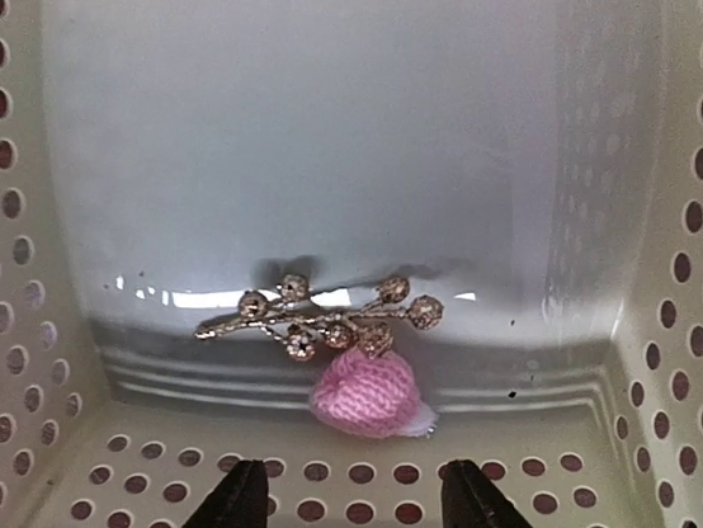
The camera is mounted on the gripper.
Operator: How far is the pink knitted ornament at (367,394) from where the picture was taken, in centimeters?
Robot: Maybe 11.6 centimeters.
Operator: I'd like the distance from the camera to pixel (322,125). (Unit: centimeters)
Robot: About 10.6 centimeters from the camera.
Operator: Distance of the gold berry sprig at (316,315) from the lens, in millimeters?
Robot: It's about 124 millimeters away.
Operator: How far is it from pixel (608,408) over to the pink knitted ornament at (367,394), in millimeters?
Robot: roughly 89 millimeters
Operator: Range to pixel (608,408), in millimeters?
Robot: The depth is 129 millimeters.
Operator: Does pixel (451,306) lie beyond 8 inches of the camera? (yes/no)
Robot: No.
